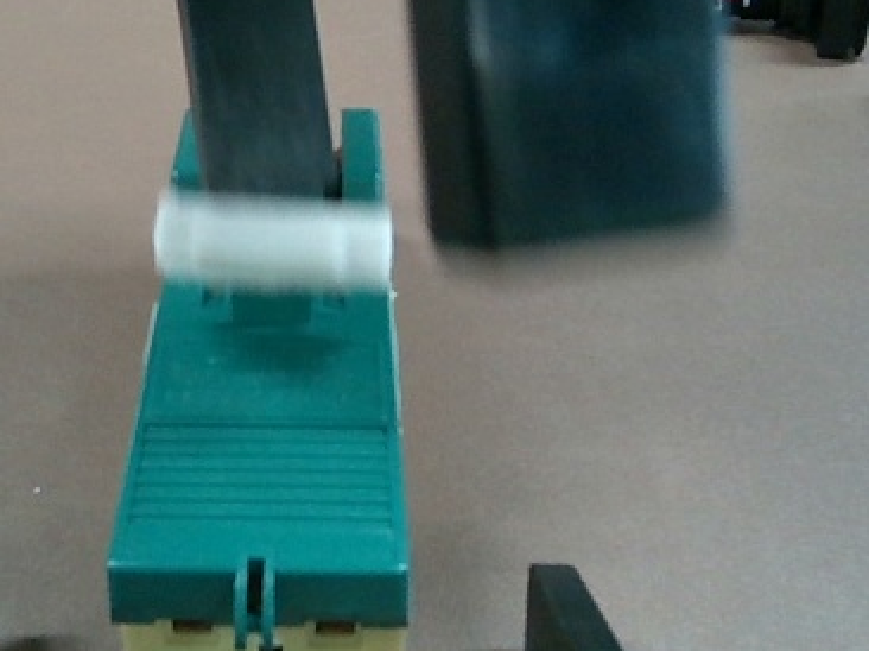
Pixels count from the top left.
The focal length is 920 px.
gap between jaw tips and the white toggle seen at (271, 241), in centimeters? 6.8 centimeters.
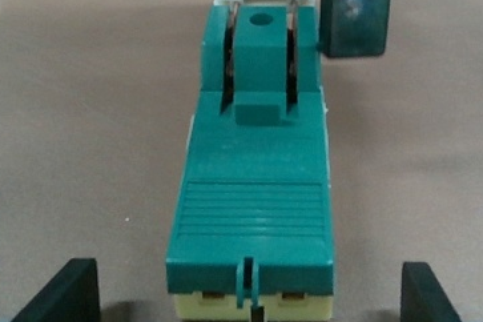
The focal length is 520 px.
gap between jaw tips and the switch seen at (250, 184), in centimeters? 4.0 centimeters.
